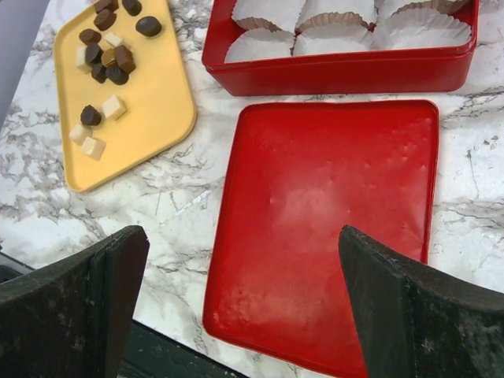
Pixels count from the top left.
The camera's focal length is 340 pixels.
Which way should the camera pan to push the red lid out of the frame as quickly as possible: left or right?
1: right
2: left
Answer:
2: left
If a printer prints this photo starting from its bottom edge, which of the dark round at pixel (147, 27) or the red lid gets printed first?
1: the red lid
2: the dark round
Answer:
1: the red lid
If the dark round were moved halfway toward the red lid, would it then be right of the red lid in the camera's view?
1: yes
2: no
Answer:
2: no
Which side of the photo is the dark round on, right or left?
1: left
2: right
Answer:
1: left
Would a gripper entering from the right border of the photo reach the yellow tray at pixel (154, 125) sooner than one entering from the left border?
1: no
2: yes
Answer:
1: no
